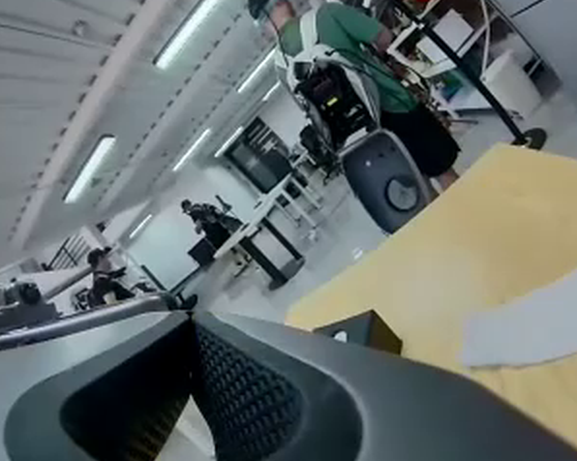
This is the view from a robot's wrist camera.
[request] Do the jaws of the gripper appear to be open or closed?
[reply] Closed, or nearly so
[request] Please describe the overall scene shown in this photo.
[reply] The photo shows a tilted view of a bright indoor workspace with strip lights on the ceiling, seen from behind the dark jaws of a gripper. A yellowish tabletop holding a small dark object and a white item lies to the right. A person in a green top wearing a large piece of equipment on the back stands beyond it, with other people and tables in the background.
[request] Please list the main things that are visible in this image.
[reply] Gripper jaws, yellowish tabletop, small dark object, white item, people, tables, ceiling lights
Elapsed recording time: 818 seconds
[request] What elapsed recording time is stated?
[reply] 818 seconds
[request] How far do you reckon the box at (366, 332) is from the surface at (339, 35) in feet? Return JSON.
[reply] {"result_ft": 3.7}
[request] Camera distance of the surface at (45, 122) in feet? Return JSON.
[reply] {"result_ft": 6.5}
